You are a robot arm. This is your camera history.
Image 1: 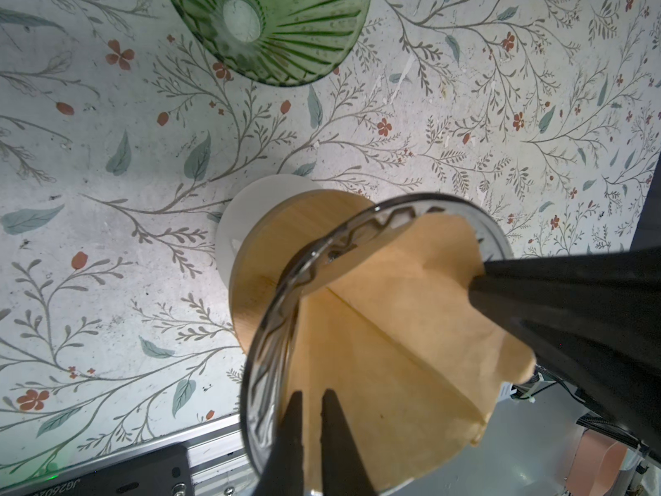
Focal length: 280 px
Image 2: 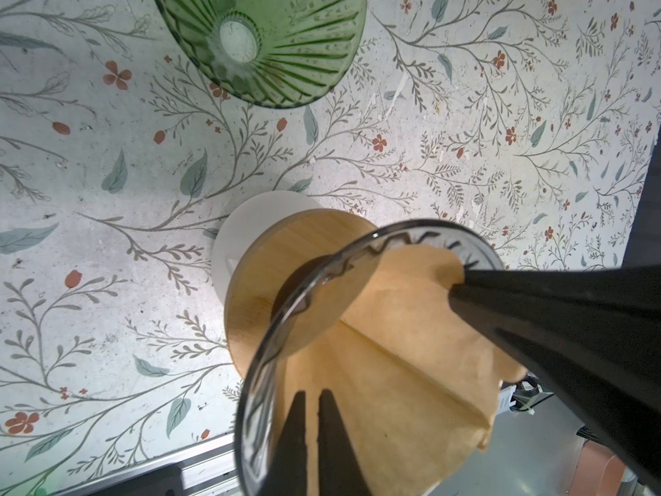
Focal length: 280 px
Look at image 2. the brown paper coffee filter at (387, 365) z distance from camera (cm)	13.7
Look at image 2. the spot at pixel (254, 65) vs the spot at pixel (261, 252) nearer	spot at pixel (261, 252)
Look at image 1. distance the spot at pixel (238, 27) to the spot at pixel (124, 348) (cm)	22.3
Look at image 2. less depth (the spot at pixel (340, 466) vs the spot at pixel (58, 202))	spot at pixel (340, 466)
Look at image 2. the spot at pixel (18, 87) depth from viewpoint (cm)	13.7
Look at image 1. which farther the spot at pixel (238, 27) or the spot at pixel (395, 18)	spot at pixel (395, 18)
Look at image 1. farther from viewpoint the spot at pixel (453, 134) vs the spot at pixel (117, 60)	spot at pixel (453, 134)
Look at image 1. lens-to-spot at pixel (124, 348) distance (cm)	19.4
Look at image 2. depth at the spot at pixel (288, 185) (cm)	21.9
